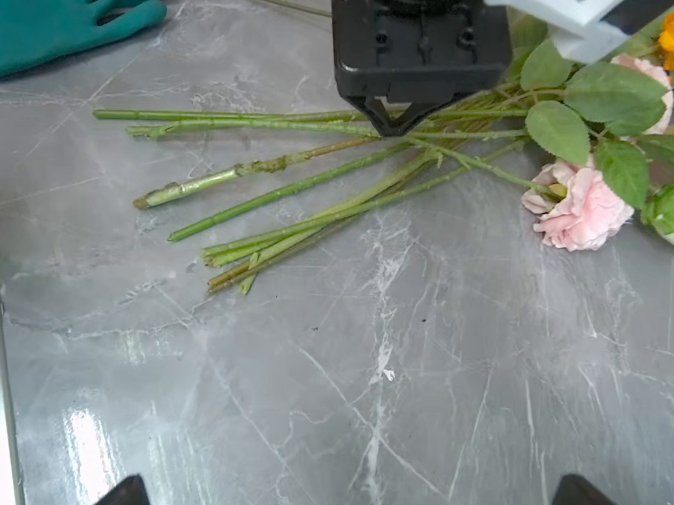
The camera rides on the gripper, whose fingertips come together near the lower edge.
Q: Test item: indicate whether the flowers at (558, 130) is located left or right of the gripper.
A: For the flowers at (558, 130), it's right.
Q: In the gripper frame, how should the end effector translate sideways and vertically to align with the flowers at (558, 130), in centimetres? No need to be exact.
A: To line the gripper up with the flowers at (558, 130) in its own frame, it should move 15 cm to the right and 4 cm up.
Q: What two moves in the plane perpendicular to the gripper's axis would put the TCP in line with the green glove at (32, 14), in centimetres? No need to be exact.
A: Move the gripper 25 cm to the left and 11 cm up.
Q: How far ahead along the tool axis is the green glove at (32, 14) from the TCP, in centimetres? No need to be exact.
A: Approx. 30 cm.
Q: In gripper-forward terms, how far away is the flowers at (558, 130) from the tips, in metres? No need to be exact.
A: The flowers at (558, 130) is 0.24 m ahead.
